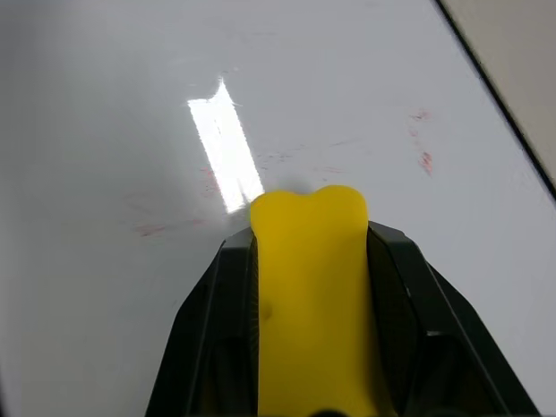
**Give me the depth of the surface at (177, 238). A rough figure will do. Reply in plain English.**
The camera sees the surface at (177, 238) at a depth of 11 centimeters.

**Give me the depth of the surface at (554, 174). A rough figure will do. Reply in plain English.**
The camera sees the surface at (554, 174) at a depth of 14 centimeters.

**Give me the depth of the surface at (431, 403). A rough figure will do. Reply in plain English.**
The camera sees the surface at (431, 403) at a depth of 7 centimeters.

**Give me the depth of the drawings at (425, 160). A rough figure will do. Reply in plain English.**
The camera sees the drawings at (425, 160) at a depth of 13 centimeters.

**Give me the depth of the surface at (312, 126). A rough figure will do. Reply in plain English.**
The camera sees the surface at (312, 126) at a depth of 13 centimeters.

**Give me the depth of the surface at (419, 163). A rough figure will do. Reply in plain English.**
The camera sees the surface at (419, 163) at a depth of 13 centimeters.

